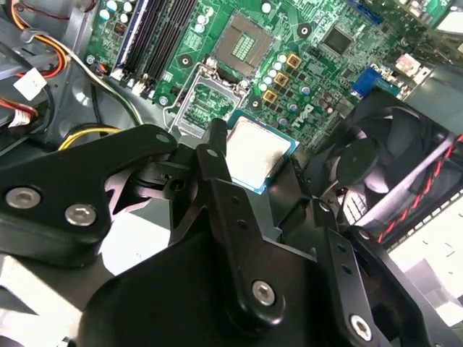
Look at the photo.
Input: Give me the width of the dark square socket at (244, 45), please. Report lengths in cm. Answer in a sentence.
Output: The real width of the dark square socket at (244, 45) is roughly 4.0 cm.
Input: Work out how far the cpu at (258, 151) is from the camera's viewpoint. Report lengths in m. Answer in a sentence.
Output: The distance from the camera to the cpu at (258, 151) is 0.150 m.
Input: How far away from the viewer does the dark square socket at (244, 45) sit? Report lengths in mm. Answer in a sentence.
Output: From where the picture was taken, the dark square socket at (244, 45) is about 247 mm away.
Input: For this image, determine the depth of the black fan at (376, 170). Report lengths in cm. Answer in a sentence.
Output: In this image, the depth of the black fan at (376, 170) is roughly 17.8 cm.
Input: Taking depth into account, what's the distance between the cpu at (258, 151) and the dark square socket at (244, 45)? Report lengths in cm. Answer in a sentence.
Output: The distance of the cpu at (258, 151) from the dark square socket at (244, 45) is about 13.9 cm.
